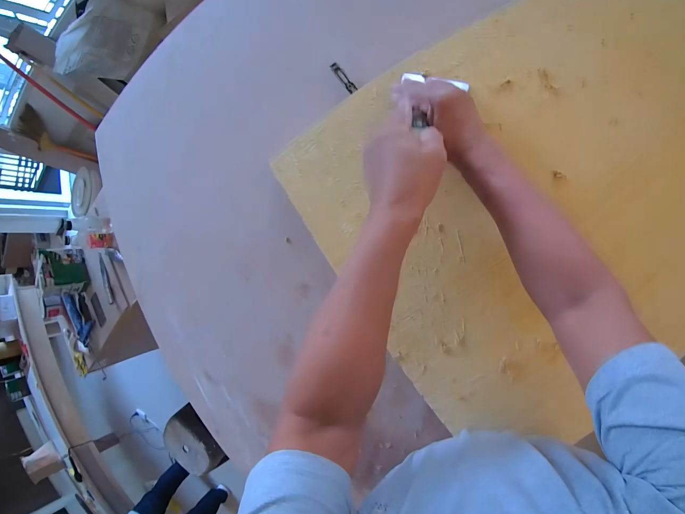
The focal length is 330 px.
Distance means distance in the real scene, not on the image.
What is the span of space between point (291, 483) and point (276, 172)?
43.4cm

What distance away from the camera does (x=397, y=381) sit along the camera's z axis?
489 millimetres

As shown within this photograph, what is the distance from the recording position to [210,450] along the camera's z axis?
1096 mm

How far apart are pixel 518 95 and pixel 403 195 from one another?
0.915 ft

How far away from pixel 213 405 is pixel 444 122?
26.46 inches

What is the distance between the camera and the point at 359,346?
0.286 metres

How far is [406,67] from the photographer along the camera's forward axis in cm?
43.1

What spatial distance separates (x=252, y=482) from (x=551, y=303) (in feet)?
1.102

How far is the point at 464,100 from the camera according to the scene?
0.341m

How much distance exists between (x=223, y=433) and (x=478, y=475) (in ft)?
1.858

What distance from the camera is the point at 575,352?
0.236 m

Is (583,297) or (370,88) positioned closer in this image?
(583,297)

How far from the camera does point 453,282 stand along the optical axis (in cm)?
43.9

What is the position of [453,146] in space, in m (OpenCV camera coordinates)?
(0.125, -0.128, 0.348)

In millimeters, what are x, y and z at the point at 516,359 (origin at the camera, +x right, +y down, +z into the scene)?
(250, 156, 416)

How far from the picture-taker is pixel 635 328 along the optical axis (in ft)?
0.668

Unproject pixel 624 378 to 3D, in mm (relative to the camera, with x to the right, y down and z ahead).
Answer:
(209, 99, 168)

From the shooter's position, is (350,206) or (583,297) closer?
(583,297)

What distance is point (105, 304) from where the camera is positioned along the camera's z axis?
3.076 ft

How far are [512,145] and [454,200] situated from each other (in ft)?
0.389
